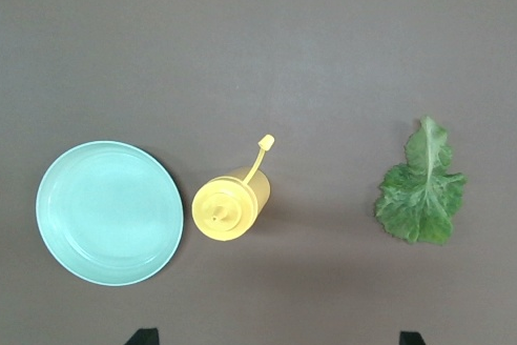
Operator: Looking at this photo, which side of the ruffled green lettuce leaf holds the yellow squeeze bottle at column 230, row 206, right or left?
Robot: left
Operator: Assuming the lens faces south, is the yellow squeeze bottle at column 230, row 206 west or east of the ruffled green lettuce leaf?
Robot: east
